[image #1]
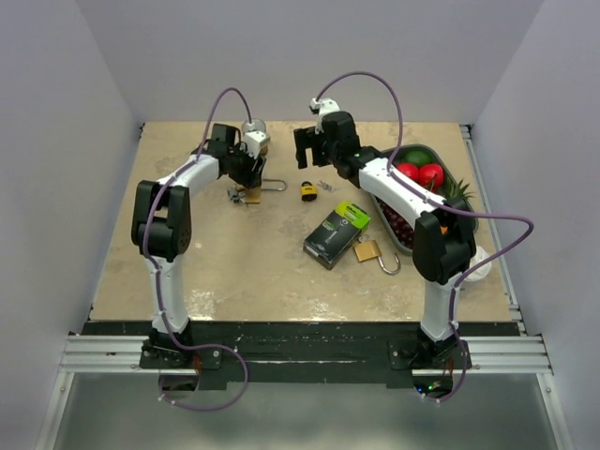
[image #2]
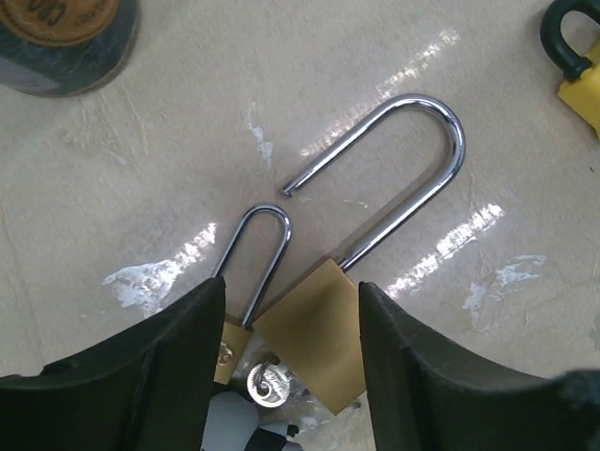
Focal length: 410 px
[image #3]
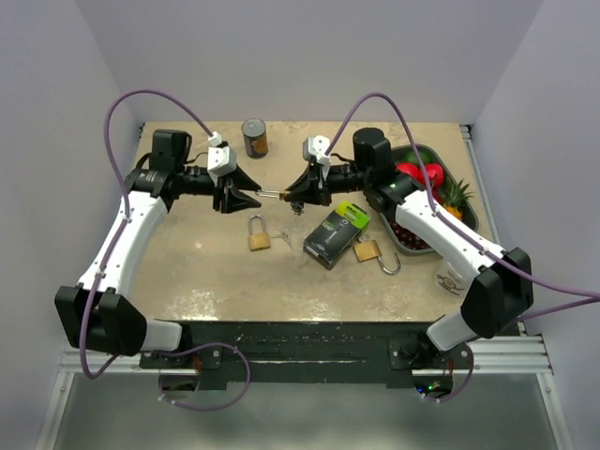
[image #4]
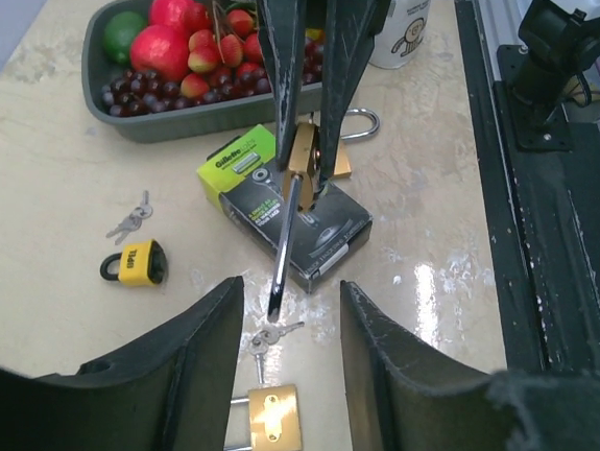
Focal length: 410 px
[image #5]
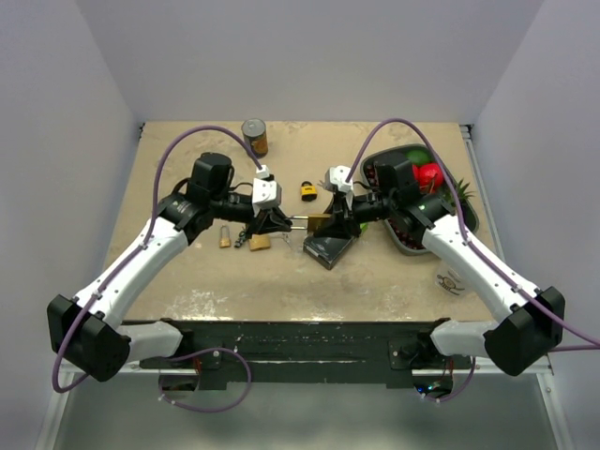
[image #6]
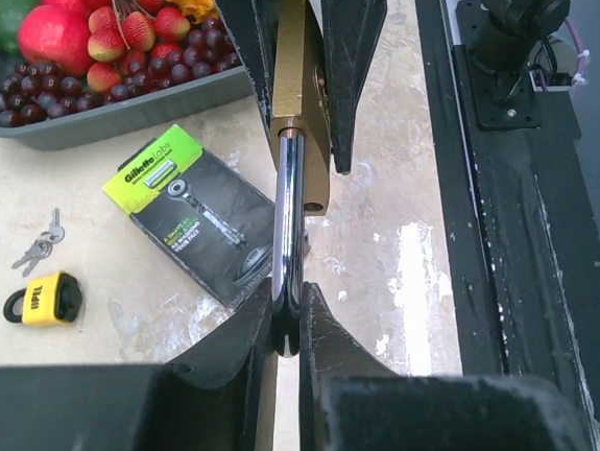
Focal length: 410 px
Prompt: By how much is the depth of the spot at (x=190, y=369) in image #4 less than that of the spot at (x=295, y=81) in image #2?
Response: 9.6 cm

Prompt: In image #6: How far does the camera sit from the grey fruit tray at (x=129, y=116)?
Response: 44.1 cm

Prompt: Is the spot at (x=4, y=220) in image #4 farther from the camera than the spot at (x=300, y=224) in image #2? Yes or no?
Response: yes

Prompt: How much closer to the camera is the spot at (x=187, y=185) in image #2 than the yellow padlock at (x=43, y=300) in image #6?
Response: 20.0 cm

